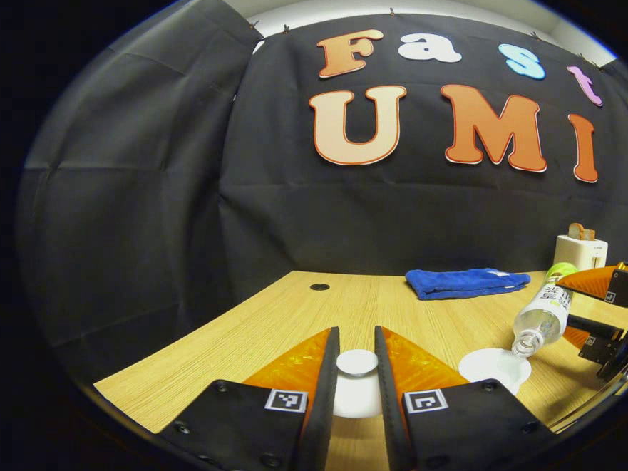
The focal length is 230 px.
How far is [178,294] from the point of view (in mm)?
519

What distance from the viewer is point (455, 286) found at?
48.3 centimetres

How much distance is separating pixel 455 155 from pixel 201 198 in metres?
0.78

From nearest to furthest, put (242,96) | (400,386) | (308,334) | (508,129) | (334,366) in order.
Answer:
(400,386), (334,366), (308,334), (508,129), (242,96)

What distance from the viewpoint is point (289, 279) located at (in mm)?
707

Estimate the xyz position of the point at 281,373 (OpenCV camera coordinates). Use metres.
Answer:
(-0.019, 0.075, 0.092)

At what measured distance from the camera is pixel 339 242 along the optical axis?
0.73 m

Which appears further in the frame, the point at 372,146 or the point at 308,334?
the point at 372,146

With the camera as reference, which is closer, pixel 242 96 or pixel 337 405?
pixel 337 405

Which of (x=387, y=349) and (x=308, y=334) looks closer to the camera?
(x=387, y=349)

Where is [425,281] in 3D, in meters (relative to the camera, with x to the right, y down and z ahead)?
(0.284, 0.139, 0.526)

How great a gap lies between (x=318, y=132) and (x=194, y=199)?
1.522 feet

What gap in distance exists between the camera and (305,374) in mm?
91

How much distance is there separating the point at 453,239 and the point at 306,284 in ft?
1.57

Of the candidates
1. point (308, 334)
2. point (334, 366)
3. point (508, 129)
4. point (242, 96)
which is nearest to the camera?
point (334, 366)

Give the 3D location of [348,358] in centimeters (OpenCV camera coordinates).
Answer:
(1.6, 7.6, 10.6)

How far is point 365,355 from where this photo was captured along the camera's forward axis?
107mm

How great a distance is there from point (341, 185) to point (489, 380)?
0.69 meters

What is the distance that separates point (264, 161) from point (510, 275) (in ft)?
2.92

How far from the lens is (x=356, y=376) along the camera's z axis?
0.10 meters

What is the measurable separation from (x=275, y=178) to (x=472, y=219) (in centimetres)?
65.7

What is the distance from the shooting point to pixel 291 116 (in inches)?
28.46

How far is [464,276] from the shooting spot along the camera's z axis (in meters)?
0.54
